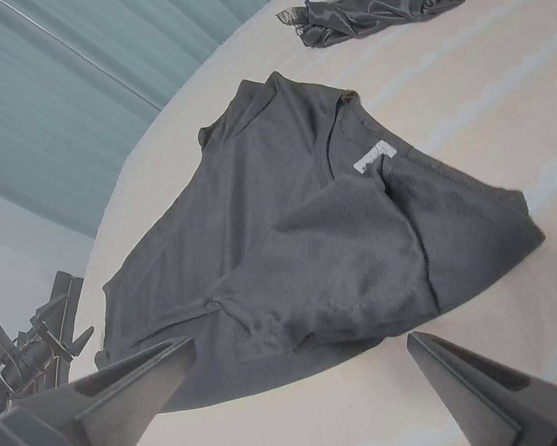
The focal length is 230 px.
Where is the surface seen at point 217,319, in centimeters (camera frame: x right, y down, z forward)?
(-5.6, 8.7, 20.0)

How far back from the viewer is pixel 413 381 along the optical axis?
91 mm

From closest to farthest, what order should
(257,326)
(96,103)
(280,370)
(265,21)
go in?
(280,370), (257,326), (265,21), (96,103)

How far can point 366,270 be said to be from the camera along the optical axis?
0.422 feet

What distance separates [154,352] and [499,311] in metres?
0.150

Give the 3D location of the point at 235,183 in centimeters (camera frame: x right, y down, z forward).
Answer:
(-4.9, -4.5, 26.4)

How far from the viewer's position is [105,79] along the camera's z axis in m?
1.156

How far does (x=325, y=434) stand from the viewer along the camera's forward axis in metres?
0.104

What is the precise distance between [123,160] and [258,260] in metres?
1.949

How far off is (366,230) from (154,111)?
1.751 meters

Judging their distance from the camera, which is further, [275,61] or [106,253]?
[106,253]

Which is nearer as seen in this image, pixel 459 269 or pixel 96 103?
pixel 459 269

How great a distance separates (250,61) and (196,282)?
0.519 meters

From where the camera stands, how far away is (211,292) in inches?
8.52

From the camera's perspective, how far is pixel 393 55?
0.199m

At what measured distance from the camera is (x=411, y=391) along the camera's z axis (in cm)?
9.0

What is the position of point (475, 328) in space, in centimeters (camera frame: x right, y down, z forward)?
(9.4, 5.1, 8.4)

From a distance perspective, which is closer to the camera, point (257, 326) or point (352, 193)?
point (352, 193)

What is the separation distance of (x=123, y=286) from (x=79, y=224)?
2308 millimetres

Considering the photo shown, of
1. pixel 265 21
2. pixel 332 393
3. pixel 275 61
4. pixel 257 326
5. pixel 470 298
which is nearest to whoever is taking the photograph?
pixel 470 298

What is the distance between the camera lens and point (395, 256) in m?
0.121

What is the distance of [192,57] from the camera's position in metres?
1.233

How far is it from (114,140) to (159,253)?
5.479ft
